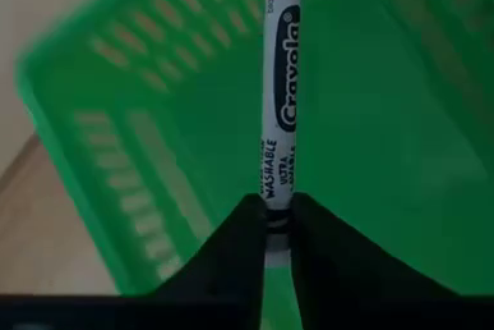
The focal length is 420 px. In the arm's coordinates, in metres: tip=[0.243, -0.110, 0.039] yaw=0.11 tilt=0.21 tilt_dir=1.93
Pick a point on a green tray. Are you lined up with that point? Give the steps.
Green tray: at (471, 143)
Spot straight below the gripper: (274, 176)
Gap right in the image ≈ 0.068 m
Gap up in the image ≈ 0.014 m
Image right, in the arm's axes = (cos(yaw), sin(yaw)) = (cos(0.11), sin(0.11)) = (0.994, 0.110)
Image up, in the arm's axes = (-sin(yaw), cos(yaw)) = (-0.110, 0.994)
Move = gap right × image right + gap up × image up = 0.068 × (0.994, 0.110) + 0.014 × (-0.110, 0.994) = (0.066, 0.021) m
Goal = tip + move = (0.243, -0.110) + (0.066, 0.021) = (0.309, -0.089) m
Length of the move = √(0.066² + 0.021²) = 0.069 m
Lined up (within 0.02 m)? 0.069 ≥ 0.02, so no
